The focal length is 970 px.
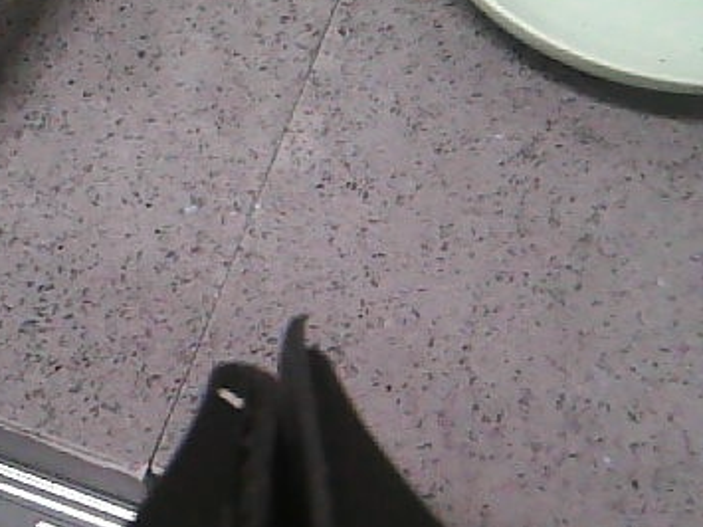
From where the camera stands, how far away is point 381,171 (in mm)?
340

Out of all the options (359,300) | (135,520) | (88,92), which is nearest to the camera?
(135,520)

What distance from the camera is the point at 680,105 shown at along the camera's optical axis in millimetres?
360

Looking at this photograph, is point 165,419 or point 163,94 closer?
point 165,419

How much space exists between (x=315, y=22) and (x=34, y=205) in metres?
0.125

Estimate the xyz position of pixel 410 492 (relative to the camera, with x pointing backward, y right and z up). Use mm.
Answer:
(-87, 5, -19)

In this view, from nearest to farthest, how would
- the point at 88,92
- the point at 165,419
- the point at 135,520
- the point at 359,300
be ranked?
the point at 135,520 < the point at 165,419 < the point at 359,300 < the point at 88,92

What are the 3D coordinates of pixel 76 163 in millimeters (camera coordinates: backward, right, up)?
(-329, -95, 34)

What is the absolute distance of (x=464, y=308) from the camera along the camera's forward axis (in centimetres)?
32.1

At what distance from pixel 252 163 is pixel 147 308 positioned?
6.3 centimetres

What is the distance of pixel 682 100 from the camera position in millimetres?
361

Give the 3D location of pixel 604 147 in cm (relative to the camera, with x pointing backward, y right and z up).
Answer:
(-35.1, 8.8, 4.1)

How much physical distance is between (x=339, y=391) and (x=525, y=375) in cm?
21.6

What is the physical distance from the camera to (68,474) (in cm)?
31.2

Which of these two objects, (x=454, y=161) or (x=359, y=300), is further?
(x=454, y=161)

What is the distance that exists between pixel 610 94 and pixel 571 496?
0.145 meters

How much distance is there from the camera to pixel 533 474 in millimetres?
302

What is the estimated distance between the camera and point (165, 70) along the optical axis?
1.143ft

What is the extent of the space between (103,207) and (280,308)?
7.0 centimetres

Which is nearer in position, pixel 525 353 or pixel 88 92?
pixel 525 353

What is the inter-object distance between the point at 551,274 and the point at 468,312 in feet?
0.102

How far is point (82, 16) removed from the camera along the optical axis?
0.355 metres

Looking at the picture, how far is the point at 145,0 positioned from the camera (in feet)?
1.183
